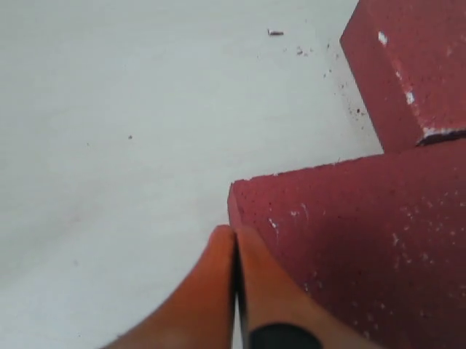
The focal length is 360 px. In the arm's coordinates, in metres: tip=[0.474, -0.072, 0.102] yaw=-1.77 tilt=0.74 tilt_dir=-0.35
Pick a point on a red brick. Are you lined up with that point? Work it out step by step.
Red brick: pixel (366, 232)
Going straight down, the gripper lands at: (208, 275)
Error right in the image ≈ 0.085 m
Error up in the image ≈ 0.021 m
Image right, in the arm's axes = (cos(yaw), sin(yaw)) = (cos(-1.77), sin(-1.77)) = (-0.198, -0.980)
Image up, in the arm's axes = (-sin(yaw), cos(yaw)) = (0.980, -0.198)
Move = error right × image right + error up × image up = 0.085 × (-0.198, -0.980) + 0.021 × (0.980, -0.198) = (0.004, -0.087) m
Goal = tip + move = (0.474, -0.072) + (0.004, -0.087) = (0.478, -0.159) m
Length of the move = √(0.004² + (-0.087)²) = 0.087 m
Lined up (within 0.02 m)? 0.087 ≥ 0.02, so no
